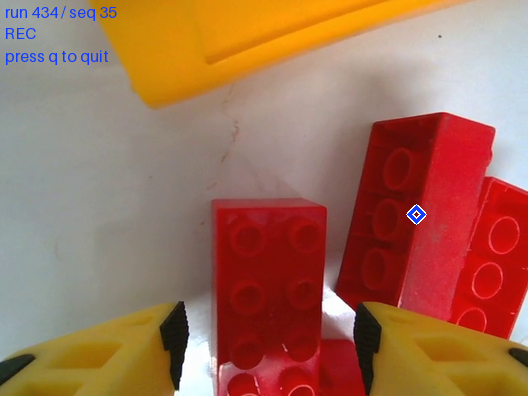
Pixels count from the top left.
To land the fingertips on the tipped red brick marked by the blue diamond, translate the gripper 4.0 cm to the right, 3.0 cm up and 0.8 cm forward.
